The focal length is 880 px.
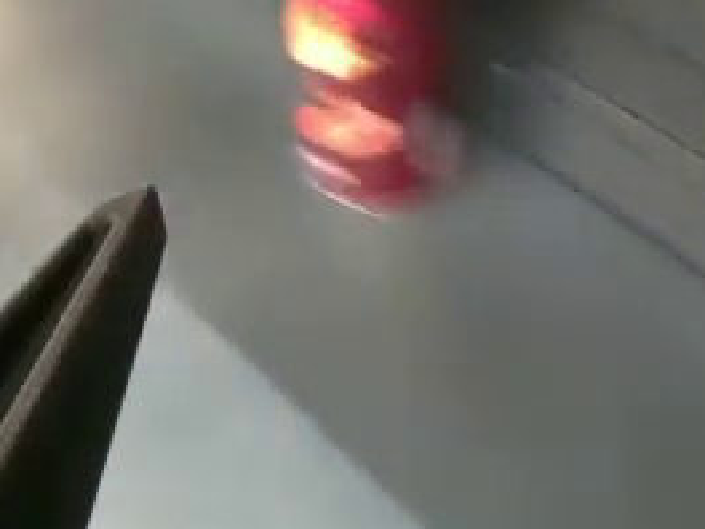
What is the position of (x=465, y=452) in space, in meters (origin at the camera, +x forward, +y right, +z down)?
(0.326, 0.044, 0.071)

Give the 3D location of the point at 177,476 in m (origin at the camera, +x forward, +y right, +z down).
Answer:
(0.332, -0.064, 0.079)

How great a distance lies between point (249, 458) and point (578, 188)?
0.603 feet

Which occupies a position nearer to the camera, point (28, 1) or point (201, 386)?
point (201, 386)

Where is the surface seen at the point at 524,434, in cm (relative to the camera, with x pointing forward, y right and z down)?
(32.9, 6.7, 6.5)

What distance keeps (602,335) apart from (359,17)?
0.16 m

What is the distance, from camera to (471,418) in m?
0.34

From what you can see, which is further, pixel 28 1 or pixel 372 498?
pixel 28 1

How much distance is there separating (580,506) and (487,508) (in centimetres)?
3.4

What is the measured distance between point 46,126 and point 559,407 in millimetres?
289

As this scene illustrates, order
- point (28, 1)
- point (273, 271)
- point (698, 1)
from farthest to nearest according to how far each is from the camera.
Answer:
1. point (28, 1)
2. point (273, 271)
3. point (698, 1)

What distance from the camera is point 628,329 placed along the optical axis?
1.146 feet

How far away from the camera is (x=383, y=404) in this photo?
1.120ft

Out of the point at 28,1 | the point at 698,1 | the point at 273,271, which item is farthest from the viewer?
the point at 28,1

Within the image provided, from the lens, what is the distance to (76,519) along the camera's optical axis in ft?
0.32

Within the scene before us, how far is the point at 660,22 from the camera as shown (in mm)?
308

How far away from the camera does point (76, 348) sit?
9.6 centimetres

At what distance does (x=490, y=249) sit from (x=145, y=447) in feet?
0.53

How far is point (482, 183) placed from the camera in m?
0.40

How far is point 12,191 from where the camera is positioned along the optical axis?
0.43m

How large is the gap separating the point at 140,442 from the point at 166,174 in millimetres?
138

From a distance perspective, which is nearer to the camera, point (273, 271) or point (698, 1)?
point (698, 1)

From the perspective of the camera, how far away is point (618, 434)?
0.33 meters
